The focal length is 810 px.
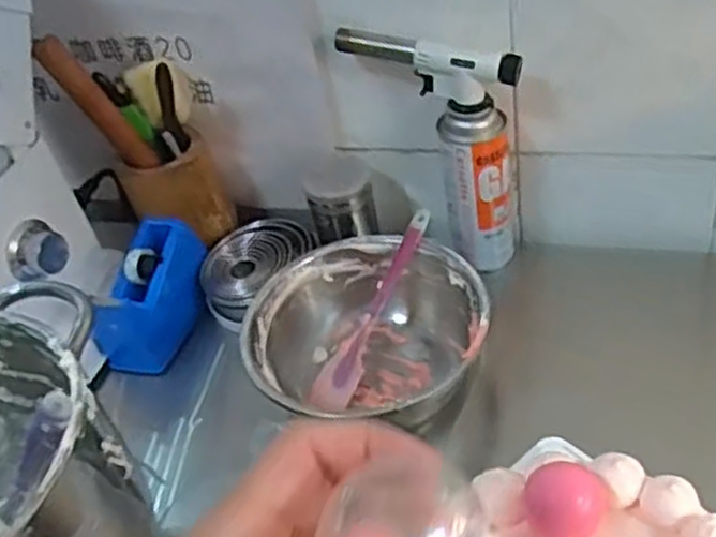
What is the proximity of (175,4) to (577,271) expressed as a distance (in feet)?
1.59

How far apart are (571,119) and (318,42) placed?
0.25 meters

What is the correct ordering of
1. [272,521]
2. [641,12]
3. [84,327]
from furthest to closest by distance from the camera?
[641,12], [84,327], [272,521]

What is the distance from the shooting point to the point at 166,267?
80.7 cm

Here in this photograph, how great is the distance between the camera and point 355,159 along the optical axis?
0.81 metres

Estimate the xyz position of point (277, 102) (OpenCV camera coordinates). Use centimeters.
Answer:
(-7.8, -16.6, 83.4)

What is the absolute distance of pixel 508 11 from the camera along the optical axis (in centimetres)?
70.7

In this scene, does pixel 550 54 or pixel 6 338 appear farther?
pixel 550 54

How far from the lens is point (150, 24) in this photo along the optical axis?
825 millimetres

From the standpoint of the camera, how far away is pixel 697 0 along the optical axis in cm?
65.2

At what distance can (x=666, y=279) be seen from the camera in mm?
838

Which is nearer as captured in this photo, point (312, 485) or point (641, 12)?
point (312, 485)

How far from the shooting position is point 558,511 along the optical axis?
0.34m

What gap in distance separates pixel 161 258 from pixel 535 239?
382mm

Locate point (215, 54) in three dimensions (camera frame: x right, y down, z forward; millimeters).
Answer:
(-136, -210, 827)

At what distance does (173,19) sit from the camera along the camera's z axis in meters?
0.81

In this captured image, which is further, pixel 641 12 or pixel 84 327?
pixel 641 12

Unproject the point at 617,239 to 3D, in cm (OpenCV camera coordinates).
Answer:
(27.6, -3.1, 83.2)

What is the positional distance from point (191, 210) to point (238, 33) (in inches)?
7.18

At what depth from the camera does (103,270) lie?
86.7 cm

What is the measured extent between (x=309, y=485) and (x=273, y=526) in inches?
0.61

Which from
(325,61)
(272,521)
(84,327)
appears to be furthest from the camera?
(325,61)

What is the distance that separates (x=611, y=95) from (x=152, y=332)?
1.599 feet
